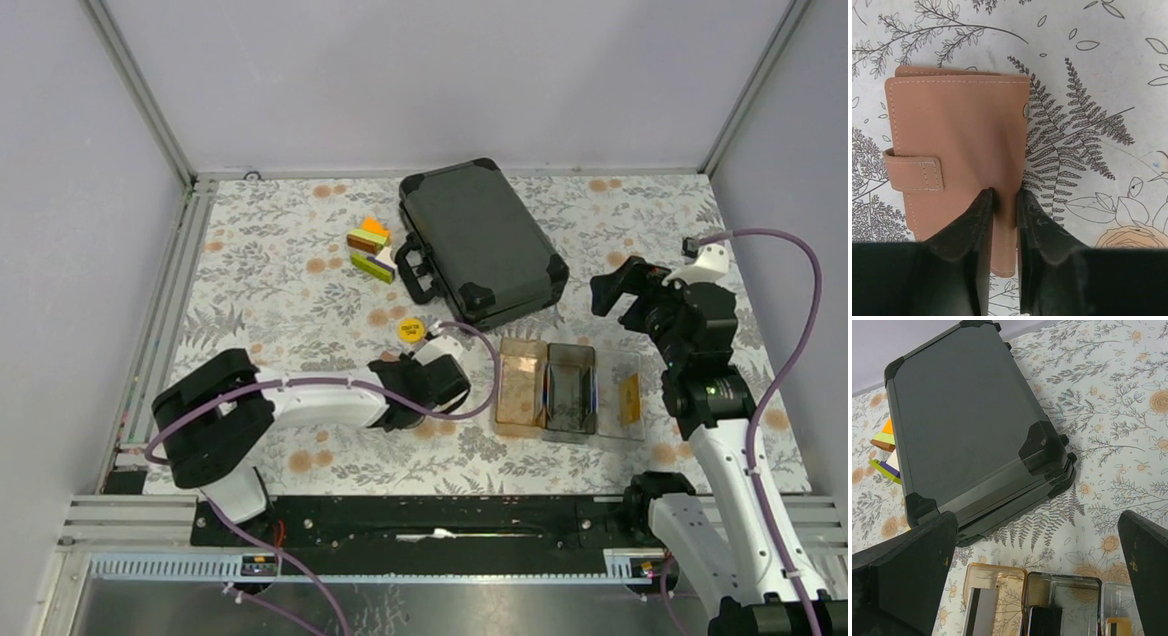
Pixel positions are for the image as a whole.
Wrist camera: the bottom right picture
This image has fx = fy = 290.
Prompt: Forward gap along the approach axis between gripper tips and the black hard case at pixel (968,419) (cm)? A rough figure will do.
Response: 22 cm

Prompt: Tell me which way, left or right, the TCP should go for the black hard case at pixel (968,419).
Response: Left

